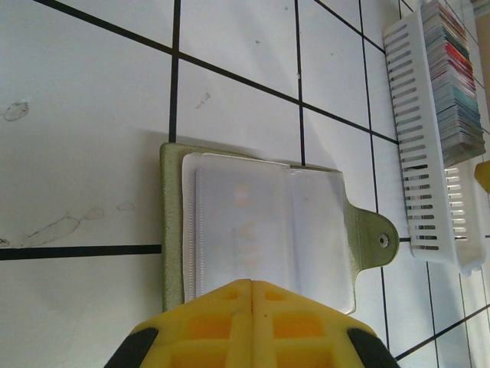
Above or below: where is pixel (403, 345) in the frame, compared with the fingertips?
In the frame, pixel (403, 345) is below the fingertips.
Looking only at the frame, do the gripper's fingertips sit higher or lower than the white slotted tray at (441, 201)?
In the frame, the gripper's fingertips appear lower than the white slotted tray at (441, 201).
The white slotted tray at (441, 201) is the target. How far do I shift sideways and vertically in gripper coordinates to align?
The sideways and vertical offset from the gripper's axis to the white slotted tray at (441, 201) is 17.5 centimetres right and 6.0 centimetres down.
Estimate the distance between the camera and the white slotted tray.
The camera is 26.9 centimetres from the white slotted tray.
